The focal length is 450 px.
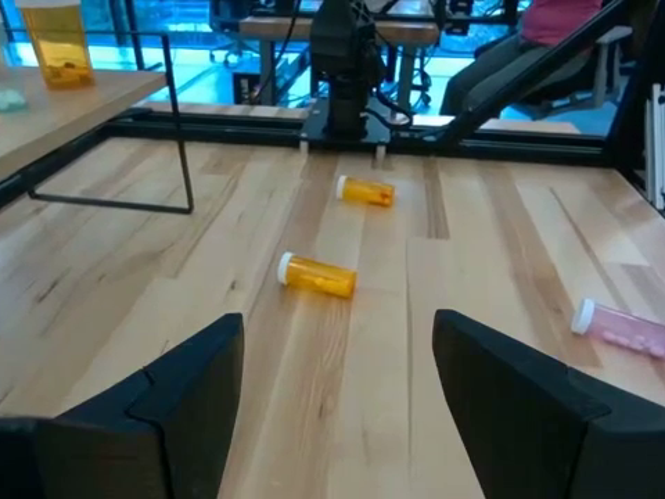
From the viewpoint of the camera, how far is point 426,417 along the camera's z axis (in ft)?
0.922

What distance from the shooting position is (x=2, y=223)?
0.447 m

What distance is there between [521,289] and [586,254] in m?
0.098

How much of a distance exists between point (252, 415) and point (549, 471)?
0.764 ft

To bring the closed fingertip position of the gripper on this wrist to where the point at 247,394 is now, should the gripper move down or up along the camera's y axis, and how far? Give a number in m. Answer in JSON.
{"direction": "down", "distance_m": 0.074}

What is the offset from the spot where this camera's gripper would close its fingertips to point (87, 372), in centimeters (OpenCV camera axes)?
(-16.9, 6.4, 18.3)

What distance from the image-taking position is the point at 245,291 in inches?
14.73

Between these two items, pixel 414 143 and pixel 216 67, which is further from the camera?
pixel 216 67

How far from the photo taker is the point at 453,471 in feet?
0.829

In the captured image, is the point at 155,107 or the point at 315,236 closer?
the point at 315,236

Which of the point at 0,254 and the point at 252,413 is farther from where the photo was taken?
the point at 0,254

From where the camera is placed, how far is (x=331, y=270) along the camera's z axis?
0.373 meters

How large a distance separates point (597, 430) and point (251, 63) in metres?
2.971

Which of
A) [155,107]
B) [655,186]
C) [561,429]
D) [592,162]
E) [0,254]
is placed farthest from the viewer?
[155,107]

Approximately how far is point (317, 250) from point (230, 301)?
0.107m

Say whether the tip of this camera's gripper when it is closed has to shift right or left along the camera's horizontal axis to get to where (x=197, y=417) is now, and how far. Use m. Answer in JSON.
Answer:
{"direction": "left", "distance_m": 0.023}

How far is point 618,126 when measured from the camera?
60.0 cm

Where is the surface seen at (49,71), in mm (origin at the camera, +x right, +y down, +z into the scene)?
(-228, -143, 342)

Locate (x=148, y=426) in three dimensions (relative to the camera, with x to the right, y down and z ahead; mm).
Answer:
(-24, 23, 55)

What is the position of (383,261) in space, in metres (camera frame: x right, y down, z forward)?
(0.045, 0.011, 0.421)

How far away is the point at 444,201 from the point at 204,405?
0.483m

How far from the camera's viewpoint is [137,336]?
32.3 cm

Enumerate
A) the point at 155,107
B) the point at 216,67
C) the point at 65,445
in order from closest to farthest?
the point at 65,445
the point at 155,107
the point at 216,67

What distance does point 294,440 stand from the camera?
262 millimetres

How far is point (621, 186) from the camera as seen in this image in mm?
578

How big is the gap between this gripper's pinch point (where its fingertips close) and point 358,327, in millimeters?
240

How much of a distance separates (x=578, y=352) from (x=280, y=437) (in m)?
0.223
